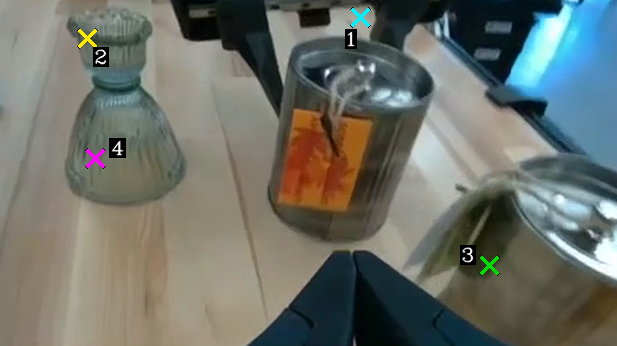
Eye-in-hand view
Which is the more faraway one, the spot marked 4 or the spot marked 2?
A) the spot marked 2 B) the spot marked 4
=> B
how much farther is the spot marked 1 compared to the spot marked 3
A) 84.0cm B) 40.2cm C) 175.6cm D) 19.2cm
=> B
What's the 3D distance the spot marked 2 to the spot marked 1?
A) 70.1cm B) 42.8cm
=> B
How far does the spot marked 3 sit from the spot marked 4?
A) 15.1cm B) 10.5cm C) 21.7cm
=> C
